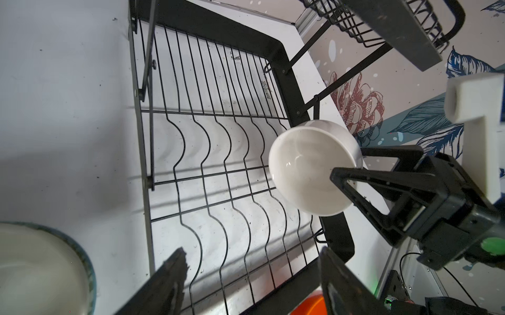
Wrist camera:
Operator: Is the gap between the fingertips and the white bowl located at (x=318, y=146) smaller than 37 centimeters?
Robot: yes
